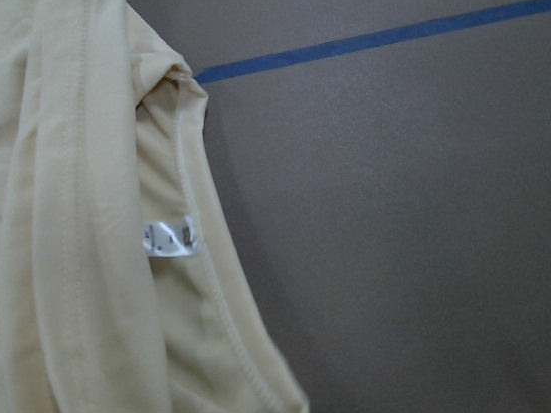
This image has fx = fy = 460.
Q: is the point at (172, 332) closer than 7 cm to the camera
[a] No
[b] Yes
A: a
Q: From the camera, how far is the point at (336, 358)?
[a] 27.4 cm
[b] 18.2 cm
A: b
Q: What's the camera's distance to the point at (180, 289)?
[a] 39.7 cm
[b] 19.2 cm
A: b
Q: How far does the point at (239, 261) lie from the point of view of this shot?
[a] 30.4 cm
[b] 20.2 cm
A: b
